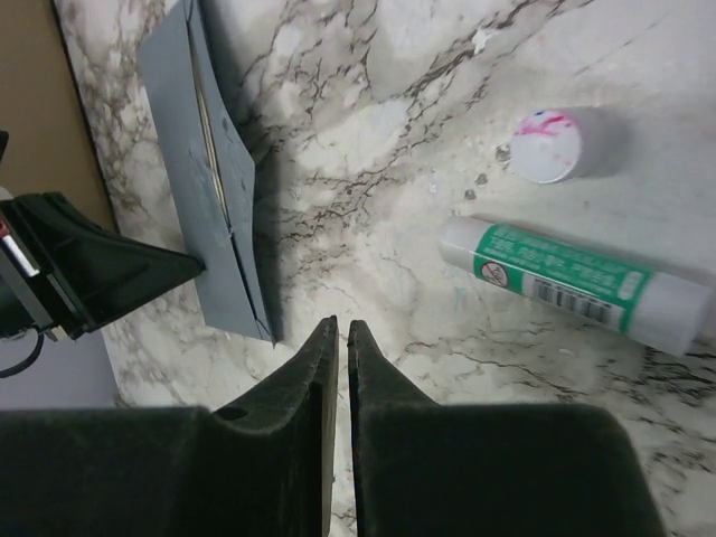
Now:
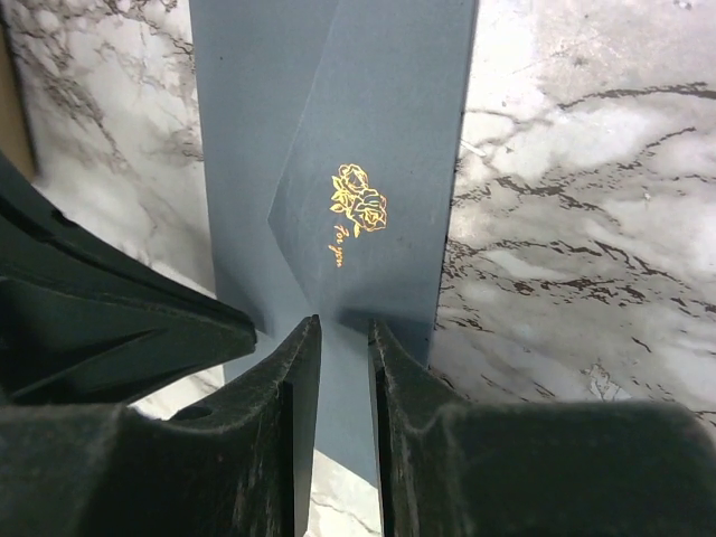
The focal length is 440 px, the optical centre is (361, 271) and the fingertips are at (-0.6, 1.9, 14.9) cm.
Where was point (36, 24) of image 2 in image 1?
[113, 170]
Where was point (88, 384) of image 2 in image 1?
[120, 300]
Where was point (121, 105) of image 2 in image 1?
[145, 188]
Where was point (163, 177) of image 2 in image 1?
[164, 214]
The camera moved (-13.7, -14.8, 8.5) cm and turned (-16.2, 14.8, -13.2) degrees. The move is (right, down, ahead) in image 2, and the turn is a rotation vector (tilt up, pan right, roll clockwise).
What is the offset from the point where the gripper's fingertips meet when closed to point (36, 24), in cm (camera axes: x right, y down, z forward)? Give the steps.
Match in image 1: (113, 170)
Lens distortion: small
Without the rotation = (113, 170) rotated by (16.2, -14.8, 13.2) degrees = (-64, -113)
Disparity in y = -113 - 24 = -137 px
Pixels from centre = -113 - 271 = -384 px
Depth = (focal length * move down - pixels from centre * move ahead) / disparity = (440 * (-14.8) - (-384) * 8.5) / (-137) = (-6512 - (-3264)) / (-137) = -3248 / (-137) = 23.7 cm
Right of the camera ≈ -17.8 cm
Down from the camera ≈ -13.5 cm
From the fingertips = (right, down, depth) - fingertips = (-17.8, -13.5, 23.7) - (-0.6, 1.9, 14.9) = (-17.2, -15.4, 8.8) cm
Between the fingers? no
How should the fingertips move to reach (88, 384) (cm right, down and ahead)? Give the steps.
Match in image 1: (120, 300)
Lens distortion: small
Without the rotation = (120, 300) rotated by (16.2, -14.8, 13.2) degrees = (-57, 80)
Disparity in y = 80 - 384 = -304 px
Pixels from centre = 80 - 271 = -191 px
Depth = (focal length * move down - pixels from centre * move ahead) / disparity = (440 * (-14.8) - (-191) * 8.5) / (-304) = (-6512 - (-1623.5)) / (-304) = -4888.5 / (-304) = 16.1 cm
Right of the camera = (x - centre x) * depth / focal length = (88 - 361) * 16.1 / 440 = -10.0 cm
Down from the camera = (y - centre y) * depth / focal length = (384 - 271) * 16.1 / 440 = 4.1 cm
From the fingertips = (right, down, depth) - fingertips = (-10.0, 4.1, 16.1) - (-0.6, 1.9, 14.9) = (-9.4, 2.2, 1.2) cm
Between the fingers? no
